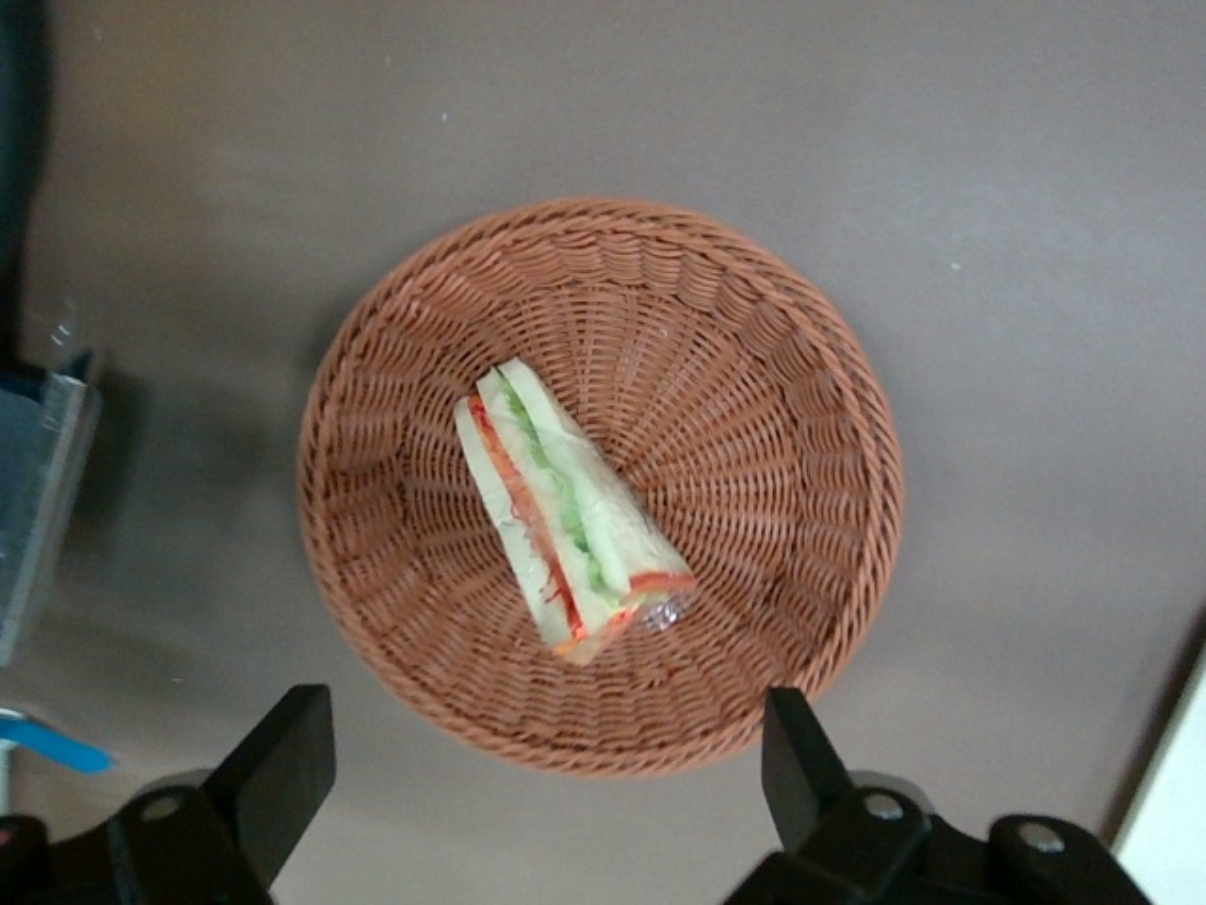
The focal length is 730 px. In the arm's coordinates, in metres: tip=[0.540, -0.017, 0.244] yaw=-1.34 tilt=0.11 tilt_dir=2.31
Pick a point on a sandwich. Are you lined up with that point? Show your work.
Sandwich: pixel (592, 564)
Spot straight below the gripper: (611, 506)
Offset right in the picture ≈ -0.005 m
Offset up in the picture ≈ -0.017 m
Picture right, in the arm's axes = (cos(yaw), sin(yaw)) = (cos(-1.34), sin(-1.34)) = (0.229, -0.973)
Picture up, in the arm's axes = (-sin(yaw), cos(yaw)) = (0.973, 0.229)
Move = offset right × picture right + offset up × picture up = -0.005 × (0.229, -0.973) + (-0.017) × (0.973, 0.229) = (-0.018, 0.001) m
Goal = tip + move = (0.540, -0.017) + (-0.018, 0.001) = (0.522, -0.016) m
Length of the move = √((-0.018)² + 0.001²) = 0.018 m
Lined up (within 0.02 m)? 0.018 < 0.02, so yes
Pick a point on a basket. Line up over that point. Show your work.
Basket: pixel (713, 376)
Spot straight below the gripper: (611, 506)
Offset right in the picture ≈ 0.046 m
Offset up in the picture ≈ 0.049 m
Picture right, in the arm's axes = (cos(yaw), sin(yaw)) = (cos(-1.34), sin(-1.34)) = (0.229, -0.973)
Picture up, in the arm's axes = (-sin(yaw), cos(yaw)) = (0.973, 0.229)
Move = offset right × picture right + offset up × picture up = 0.046 × (0.229, -0.973) + 0.049 × (0.973, 0.229) = (0.058, -0.034) m
Goal = tip + move = (0.540, -0.017) + (0.058, -0.034) = (0.598, -0.051) m
Length of the move = √(0.058² + (-0.034)²) = 0.067 m
Lined up before the move (within 0.02 m)? 0.067 ≥ 0.02, so no
